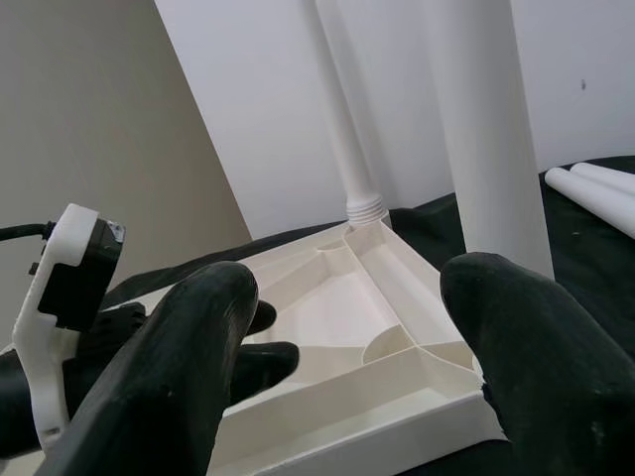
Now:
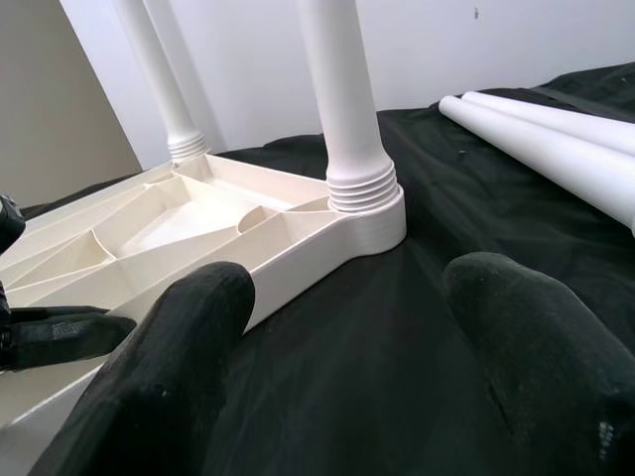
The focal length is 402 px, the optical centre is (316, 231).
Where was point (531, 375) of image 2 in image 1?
on the gripper
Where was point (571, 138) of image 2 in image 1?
out of view
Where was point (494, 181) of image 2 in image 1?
[619, 273]
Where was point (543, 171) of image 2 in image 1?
out of view
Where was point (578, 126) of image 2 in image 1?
out of view
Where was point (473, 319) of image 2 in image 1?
on the gripper
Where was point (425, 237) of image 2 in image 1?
hidden
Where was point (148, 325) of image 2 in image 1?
on the gripper
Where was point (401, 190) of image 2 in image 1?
hidden
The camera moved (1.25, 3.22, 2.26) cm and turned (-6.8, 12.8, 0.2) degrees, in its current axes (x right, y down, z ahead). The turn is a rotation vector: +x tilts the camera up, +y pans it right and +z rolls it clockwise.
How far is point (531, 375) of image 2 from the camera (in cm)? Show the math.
In image 1: it moves with the camera, so can't triangulate
Estimated depth: about 6.7 cm
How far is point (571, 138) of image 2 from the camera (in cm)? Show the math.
In image 1: out of view, so can't triangulate
Estimated depth: about 27.4 cm
